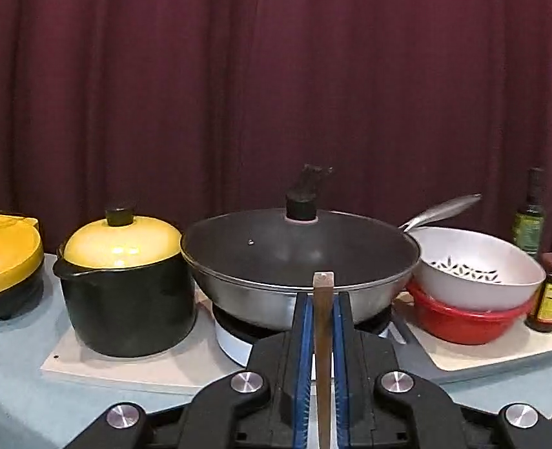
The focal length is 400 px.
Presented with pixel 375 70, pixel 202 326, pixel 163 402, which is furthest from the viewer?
pixel 375 70

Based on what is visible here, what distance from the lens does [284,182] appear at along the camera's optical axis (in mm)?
852

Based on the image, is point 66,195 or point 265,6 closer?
point 265,6

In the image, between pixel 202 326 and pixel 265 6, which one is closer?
pixel 202 326

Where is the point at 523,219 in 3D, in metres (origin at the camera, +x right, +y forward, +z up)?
(0.430, 0.599, 0.004)

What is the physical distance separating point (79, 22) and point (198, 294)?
667 mm

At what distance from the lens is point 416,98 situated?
82.2 cm

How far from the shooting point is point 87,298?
0.491 metres

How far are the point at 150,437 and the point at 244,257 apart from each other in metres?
0.390

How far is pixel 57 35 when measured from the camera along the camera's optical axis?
0.741 meters

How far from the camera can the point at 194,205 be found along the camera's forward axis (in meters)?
0.896

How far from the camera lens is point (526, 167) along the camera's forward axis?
78.7 centimetres

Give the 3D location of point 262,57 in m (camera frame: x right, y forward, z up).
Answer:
(-0.034, 0.771, 0.343)

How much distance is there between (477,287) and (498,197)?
1.719ft

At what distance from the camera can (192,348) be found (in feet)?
1.840

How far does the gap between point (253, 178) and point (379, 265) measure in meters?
0.450

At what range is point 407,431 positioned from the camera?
0.221 ft

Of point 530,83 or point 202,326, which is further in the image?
point 530,83

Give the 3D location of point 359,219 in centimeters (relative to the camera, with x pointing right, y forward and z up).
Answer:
(12.2, 57.5, 0.7)

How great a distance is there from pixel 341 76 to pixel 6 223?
2.476 feet

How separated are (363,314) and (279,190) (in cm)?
44.9

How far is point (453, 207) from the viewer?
643mm

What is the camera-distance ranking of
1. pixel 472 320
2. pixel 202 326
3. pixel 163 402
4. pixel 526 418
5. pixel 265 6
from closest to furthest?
pixel 526 418 → pixel 163 402 → pixel 472 320 → pixel 202 326 → pixel 265 6
